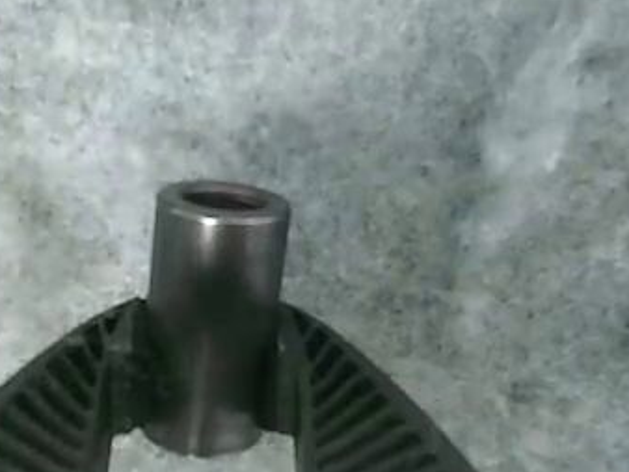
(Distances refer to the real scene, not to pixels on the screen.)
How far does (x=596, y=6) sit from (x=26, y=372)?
0.337 feet

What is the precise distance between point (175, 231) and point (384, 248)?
0.041 metres

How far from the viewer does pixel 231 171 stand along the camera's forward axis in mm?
138

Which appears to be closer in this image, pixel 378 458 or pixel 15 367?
pixel 378 458

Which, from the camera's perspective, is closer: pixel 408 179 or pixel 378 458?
pixel 378 458

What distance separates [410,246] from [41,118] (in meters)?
0.065

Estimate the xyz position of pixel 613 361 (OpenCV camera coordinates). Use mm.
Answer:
(48, 20, 140)

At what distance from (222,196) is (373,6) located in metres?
0.042

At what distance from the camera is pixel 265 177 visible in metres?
0.139

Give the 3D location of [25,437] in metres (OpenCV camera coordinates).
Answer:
(-0.033, 0.023, 0.096)

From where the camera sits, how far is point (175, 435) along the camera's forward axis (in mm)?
117

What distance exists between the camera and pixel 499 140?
138mm

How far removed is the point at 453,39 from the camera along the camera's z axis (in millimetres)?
137

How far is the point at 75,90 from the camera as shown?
0.137m

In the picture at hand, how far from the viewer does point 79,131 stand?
138 millimetres

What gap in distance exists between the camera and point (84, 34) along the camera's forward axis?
13.7cm

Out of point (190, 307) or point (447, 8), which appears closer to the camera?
point (190, 307)

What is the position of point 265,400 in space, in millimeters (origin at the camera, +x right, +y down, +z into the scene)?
(-7, 23, 121)

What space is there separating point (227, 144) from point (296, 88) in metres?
0.015

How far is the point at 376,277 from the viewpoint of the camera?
5.50 inches
